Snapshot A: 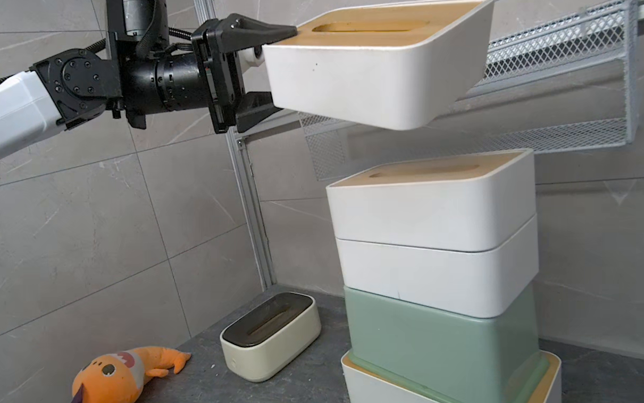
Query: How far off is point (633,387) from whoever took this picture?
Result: Approximately 50.2cm
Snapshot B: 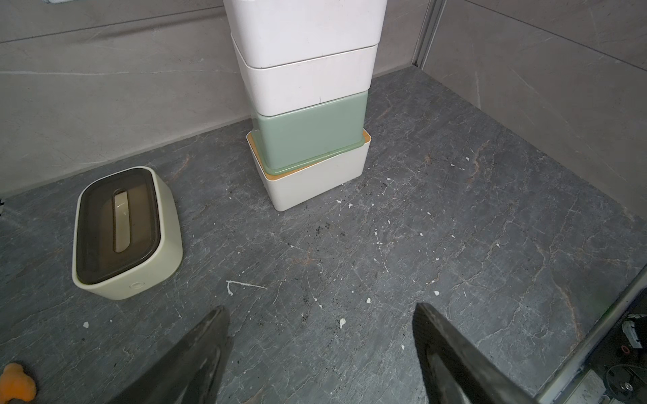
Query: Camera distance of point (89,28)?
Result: Approximately 39.7cm
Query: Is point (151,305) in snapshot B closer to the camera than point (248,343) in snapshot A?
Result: Yes
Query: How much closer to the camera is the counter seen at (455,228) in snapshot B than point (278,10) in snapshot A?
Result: 36.6cm
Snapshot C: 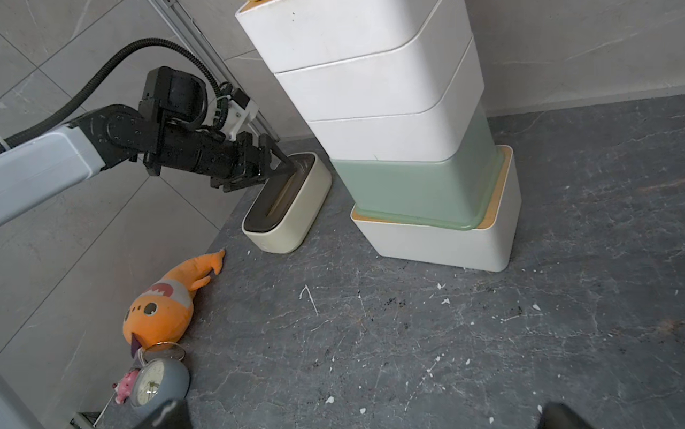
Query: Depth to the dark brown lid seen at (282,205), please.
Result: Approximately 67.9cm
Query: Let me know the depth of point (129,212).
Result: Approximately 79.5cm
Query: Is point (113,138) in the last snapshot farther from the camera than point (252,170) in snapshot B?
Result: No
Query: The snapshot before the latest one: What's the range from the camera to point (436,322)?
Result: Approximately 8.1cm
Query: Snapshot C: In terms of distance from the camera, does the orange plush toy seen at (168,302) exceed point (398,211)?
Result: Yes
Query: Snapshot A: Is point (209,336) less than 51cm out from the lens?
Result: No
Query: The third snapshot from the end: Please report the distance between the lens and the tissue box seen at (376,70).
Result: Approximately 28.0cm
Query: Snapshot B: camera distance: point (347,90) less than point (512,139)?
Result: Yes
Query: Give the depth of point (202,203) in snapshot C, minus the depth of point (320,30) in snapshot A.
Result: 55.0cm
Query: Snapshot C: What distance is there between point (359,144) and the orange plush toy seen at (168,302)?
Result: Approximately 48.9cm
